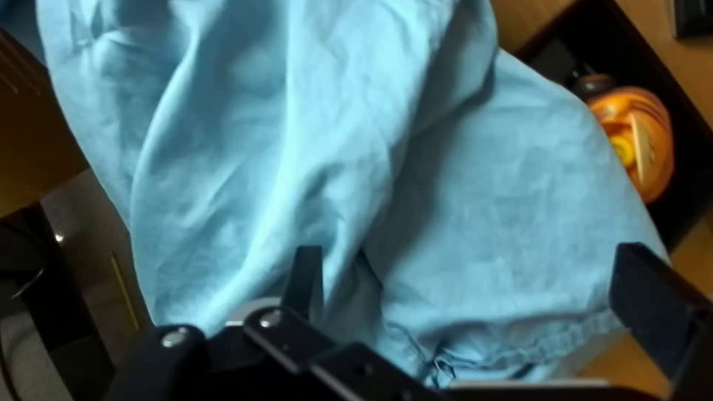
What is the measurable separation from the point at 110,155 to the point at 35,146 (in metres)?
0.15

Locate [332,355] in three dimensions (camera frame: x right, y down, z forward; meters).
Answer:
(-0.004, 0.027, 0.096)

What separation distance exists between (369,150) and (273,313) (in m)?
0.17

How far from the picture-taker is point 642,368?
40.7 centimetres

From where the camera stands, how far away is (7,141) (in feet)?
1.27

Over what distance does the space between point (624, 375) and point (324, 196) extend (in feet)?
0.93

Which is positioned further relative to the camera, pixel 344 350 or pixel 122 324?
pixel 122 324

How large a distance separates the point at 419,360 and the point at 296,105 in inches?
6.96

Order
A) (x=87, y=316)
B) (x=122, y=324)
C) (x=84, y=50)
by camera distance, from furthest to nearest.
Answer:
(x=122, y=324) → (x=87, y=316) → (x=84, y=50)

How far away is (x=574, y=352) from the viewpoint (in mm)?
326

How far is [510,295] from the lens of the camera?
31.0 cm

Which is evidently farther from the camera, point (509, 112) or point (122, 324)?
point (122, 324)

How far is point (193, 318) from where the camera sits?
352mm

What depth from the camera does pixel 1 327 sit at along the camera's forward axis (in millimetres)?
1008

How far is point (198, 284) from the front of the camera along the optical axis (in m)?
0.34

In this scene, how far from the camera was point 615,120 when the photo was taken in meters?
0.32

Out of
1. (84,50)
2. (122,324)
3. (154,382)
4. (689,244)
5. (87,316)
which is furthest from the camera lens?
(122,324)

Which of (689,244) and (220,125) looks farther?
(689,244)

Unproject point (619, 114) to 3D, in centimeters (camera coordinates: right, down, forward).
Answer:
(15.9, -5.2, 32.3)

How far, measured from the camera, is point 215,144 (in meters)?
0.32

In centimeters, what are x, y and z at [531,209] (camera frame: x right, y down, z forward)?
(10.1, 0.5, 30.9)

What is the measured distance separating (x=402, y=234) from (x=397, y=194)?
24 millimetres

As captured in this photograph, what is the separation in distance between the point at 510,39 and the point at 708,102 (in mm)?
177
